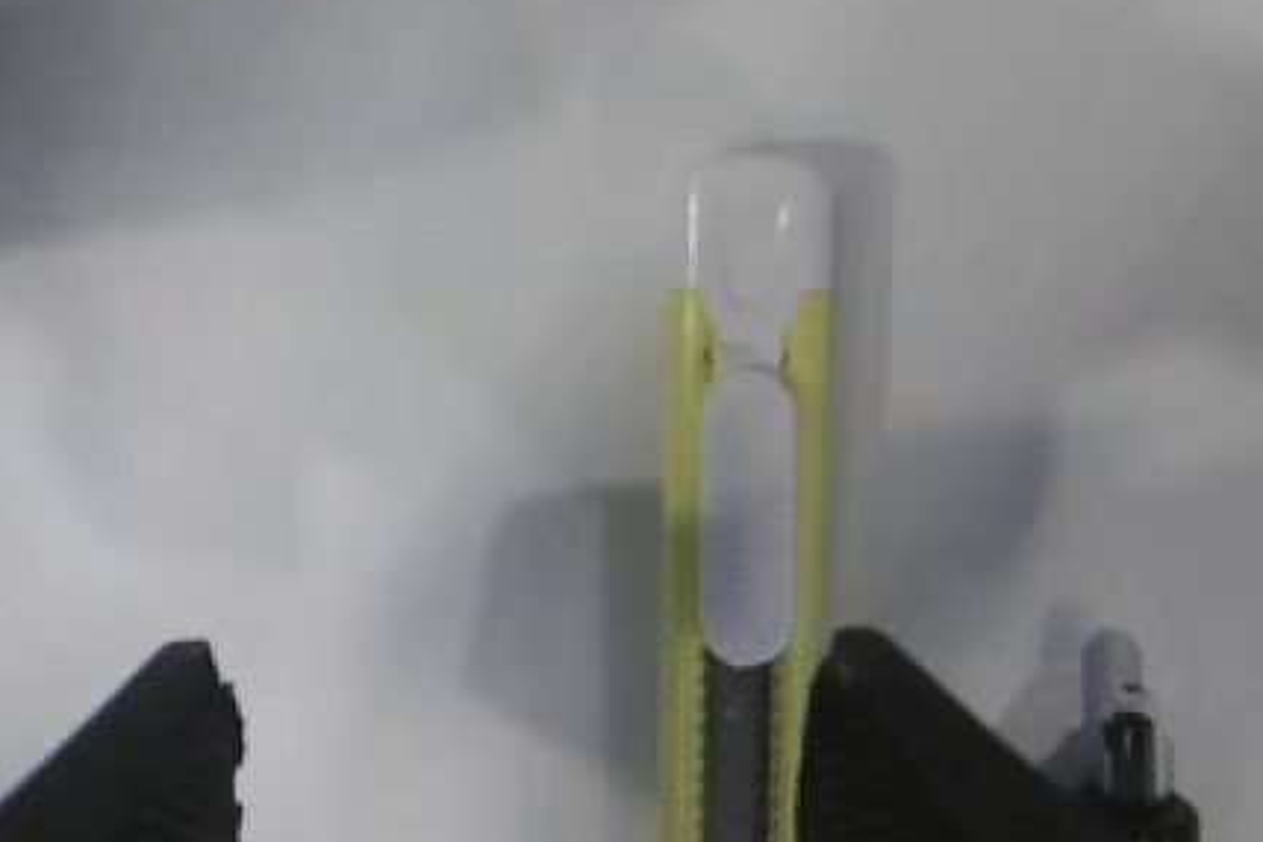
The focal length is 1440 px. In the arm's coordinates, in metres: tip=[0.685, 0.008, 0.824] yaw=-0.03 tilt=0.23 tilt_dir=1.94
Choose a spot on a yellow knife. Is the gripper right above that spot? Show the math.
Yellow knife: at (752, 607)
Where the gripper would land: (526, 556)
Offset right in the image ≈ 0.022 m
Offset up in the image ≈ -0.001 m
Image right, in the arm's axes = (cos(yaw), sin(yaw)) = (cos(-0.03), sin(-0.03)) = (1.000, -0.030)
Image up, in the arm's axes = (-sin(yaw), cos(yaw)) = (0.030, 1.000)
Move = offset right × image right + offset up × image up = 0.022 × (1.000, -0.030) + (-0.001) × (0.030, 1.000) = (0.022, -0.002) m
Goal = tip + move = (0.685, 0.008) + (0.022, -0.002) = (0.707, 0.006) m
Length of the move = √(0.022² + (-0.002)²) = 0.022 m
Lined up (within 0.02 m)? 0.022 ≥ 0.02, so no
